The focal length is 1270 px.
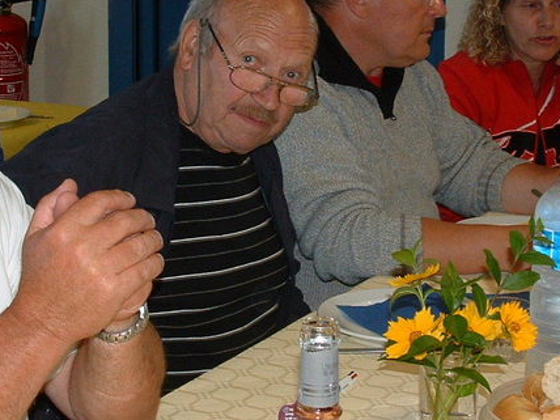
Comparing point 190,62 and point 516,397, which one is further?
point 190,62

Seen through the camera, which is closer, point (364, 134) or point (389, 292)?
point (389, 292)

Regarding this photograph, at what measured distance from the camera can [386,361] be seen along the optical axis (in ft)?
6.23

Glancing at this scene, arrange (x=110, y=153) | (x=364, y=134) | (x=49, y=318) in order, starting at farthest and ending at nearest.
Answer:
(x=364, y=134)
(x=110, y=153)
(x=49, y=318)

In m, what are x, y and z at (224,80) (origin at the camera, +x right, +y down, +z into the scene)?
(-0.10, -0.23, 2.25)

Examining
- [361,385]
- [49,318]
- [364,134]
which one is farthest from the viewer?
[364,134]

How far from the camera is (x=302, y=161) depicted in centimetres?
252

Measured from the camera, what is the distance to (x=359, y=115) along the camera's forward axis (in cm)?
274

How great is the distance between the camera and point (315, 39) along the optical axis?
2.35 metres

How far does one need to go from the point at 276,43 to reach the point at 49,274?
39.2 inches

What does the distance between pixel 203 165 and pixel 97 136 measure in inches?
9.1

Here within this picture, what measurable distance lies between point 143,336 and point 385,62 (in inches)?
52.9

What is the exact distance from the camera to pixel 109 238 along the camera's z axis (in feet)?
4.70

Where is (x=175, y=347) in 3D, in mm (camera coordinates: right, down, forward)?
(-182, 240, 2228)

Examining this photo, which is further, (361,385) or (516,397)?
(361,385)

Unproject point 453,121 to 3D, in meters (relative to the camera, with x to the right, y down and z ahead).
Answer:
(0.43, -0.22, 3.13)

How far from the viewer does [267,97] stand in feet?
7.47

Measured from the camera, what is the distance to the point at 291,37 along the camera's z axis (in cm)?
229

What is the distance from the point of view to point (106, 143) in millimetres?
2155

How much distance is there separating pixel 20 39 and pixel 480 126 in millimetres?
2344

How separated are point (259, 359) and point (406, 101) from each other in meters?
1.24

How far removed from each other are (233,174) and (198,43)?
0.82 feet

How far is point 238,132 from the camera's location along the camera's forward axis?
2.28m
